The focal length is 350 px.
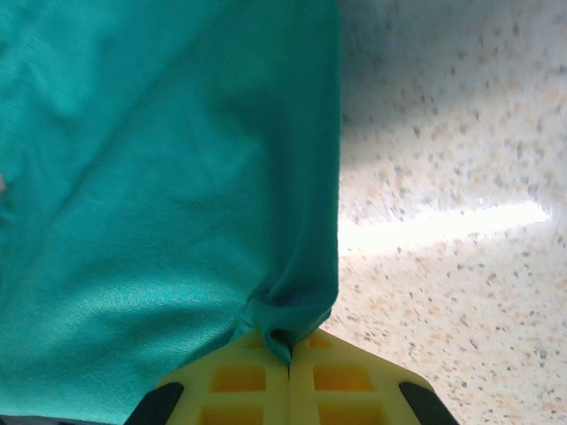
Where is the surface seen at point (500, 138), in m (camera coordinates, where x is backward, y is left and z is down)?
(-0.115, -0.072, -0.026)

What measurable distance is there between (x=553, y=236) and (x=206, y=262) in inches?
5.15

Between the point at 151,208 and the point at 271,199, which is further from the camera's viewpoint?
the point at 151,208

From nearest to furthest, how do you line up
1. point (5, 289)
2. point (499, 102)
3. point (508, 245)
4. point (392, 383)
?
point (392, 383) < point (499, 102) < point (508, 245) < point (5, 289)

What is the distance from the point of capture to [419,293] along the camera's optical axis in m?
0.16

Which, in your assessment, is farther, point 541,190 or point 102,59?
point 102,59

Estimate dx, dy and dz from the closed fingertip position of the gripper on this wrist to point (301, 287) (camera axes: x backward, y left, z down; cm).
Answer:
(-0.2, -0.3, -1.5)

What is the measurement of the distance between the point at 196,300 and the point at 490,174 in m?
0.12

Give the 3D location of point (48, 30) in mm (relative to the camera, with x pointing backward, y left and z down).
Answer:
(-146, 100, -79)

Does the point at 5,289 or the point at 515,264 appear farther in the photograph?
the point at 5,289

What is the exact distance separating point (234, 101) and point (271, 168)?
0.03m

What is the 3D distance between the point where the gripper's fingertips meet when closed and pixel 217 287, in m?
0.05

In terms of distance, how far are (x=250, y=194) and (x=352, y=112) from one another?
0.05 m

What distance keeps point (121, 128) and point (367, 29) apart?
105 millimetres

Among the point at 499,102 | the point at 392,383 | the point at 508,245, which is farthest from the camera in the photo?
the point at 508,245

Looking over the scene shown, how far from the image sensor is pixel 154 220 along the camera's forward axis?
0.495ft

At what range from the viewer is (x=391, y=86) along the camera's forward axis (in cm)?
11.9

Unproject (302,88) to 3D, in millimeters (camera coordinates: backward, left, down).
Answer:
(-120, -6, -44)

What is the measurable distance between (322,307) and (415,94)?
0.08m

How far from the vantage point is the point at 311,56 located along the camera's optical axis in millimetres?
117

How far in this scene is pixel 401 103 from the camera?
12.1 centimetres

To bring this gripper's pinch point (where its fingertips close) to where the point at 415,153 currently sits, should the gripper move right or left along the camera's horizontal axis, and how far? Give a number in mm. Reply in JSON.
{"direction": "right", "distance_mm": 47}

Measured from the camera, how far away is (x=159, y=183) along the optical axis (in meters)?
0.15

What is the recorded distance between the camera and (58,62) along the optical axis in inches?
5.91

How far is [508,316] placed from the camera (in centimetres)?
14.7

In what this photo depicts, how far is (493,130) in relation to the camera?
11.5cm

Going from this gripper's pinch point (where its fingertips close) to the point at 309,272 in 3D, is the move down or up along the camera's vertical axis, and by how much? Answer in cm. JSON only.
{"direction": "up", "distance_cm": 1.9}
